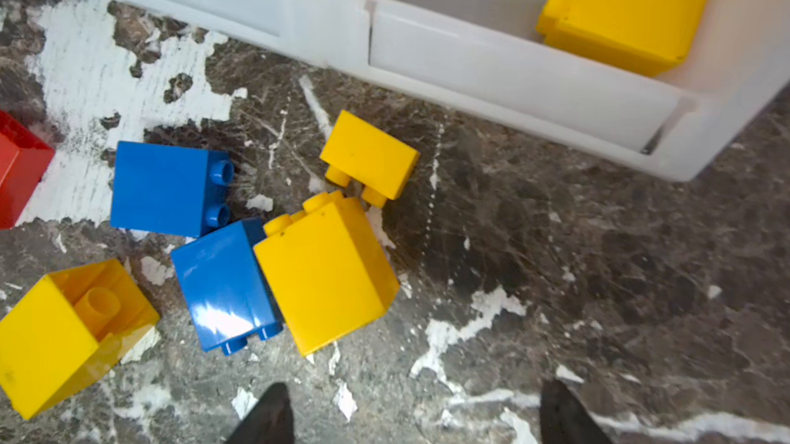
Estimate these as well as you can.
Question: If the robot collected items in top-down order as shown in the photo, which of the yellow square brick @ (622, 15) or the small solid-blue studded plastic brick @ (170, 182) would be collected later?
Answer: The small solid-blue studded plastic brick

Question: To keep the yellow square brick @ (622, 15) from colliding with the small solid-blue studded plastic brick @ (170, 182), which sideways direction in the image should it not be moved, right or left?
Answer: Left

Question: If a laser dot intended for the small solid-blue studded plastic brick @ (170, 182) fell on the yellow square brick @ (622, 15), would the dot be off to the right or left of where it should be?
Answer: Right

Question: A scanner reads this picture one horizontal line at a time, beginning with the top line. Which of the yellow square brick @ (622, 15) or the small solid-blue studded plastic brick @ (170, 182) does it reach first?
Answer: The yellow square brick

